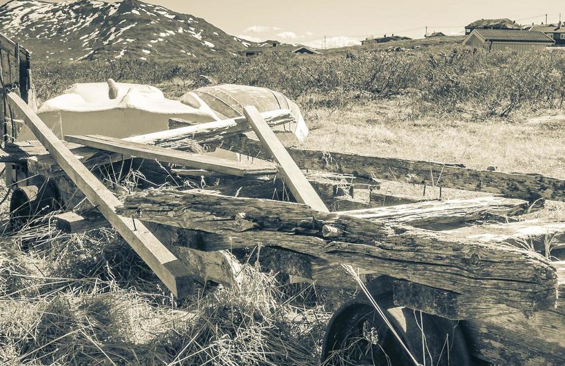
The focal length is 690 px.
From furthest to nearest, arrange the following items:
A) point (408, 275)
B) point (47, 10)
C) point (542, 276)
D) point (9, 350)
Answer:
point (47, 10) > point (9, 350) > point (408, 275) > point (542, 276)

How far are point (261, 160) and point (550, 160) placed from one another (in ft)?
20.6

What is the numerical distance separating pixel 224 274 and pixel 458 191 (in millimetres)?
4590

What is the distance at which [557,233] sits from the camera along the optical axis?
3064mm

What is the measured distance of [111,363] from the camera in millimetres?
3872

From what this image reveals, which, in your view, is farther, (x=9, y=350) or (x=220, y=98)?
(x=220, y=98)

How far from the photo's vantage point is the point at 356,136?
14.7m

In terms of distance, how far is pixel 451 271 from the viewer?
229 cm

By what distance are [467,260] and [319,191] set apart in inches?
104

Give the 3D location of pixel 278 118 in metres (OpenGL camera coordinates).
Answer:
(-0.03, 0.62, -6.85)

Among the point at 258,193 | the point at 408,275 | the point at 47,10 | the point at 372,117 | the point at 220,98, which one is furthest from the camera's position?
the point at 47,10

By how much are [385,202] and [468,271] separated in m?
2.58

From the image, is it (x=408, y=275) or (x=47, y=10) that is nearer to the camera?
(x=408, y=275)

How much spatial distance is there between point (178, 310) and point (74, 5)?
38.5 metres

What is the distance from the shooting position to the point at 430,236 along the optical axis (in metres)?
2.35

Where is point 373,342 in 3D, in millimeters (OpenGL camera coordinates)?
(429, -761, -3200)

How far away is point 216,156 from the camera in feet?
20.9

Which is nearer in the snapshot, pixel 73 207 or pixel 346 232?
pixel 346 232

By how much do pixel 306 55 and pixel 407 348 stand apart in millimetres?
38800

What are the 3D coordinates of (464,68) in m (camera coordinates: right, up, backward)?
(6.38, 4.02, -23.71)

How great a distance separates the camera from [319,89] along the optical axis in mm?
24084

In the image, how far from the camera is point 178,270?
3799 millimetres

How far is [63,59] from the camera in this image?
38.2 metres
